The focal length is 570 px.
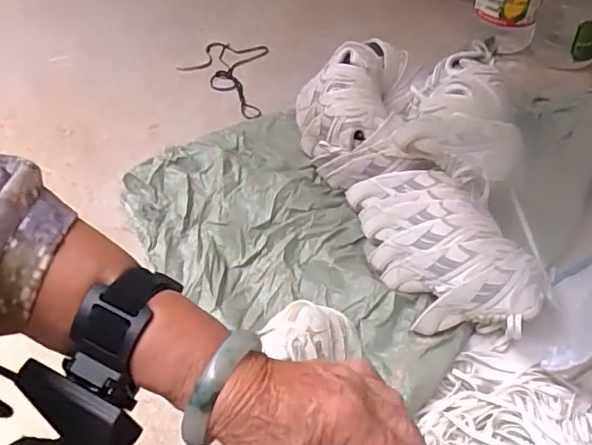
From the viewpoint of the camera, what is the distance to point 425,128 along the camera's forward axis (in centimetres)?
92.8

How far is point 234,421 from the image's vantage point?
278mm

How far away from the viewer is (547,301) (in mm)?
898

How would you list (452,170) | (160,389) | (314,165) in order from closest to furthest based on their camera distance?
(160,389), (452,170), (314,165)

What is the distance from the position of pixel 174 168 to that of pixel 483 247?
2.029ft

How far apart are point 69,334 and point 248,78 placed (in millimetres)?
1266

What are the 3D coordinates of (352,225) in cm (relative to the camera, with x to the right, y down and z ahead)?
(10.4, 0.5, 104.2)

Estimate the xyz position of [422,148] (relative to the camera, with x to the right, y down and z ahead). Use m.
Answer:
(0.212, -0.123, 0.950)

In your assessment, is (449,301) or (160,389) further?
(449,301)

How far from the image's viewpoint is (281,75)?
156.2cm

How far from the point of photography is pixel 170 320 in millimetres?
303

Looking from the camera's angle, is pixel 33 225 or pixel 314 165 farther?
pixel 314 165

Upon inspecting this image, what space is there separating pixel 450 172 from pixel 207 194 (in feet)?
1.524

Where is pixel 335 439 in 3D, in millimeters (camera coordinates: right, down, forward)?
(19, 107, 278)

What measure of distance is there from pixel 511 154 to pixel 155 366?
76.5 centimetres

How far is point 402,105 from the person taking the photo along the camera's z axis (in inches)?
46.63

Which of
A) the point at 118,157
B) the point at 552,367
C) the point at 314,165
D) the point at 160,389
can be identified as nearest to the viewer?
the point at 160,389

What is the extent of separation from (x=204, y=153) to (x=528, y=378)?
2.385 ft

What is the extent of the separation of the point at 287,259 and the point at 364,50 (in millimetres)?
486

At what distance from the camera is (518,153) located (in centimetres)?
90.1

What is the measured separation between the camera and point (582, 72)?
143.3cm

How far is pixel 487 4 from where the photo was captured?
1470 millimetres

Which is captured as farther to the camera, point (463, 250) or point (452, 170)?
point (452, 170)
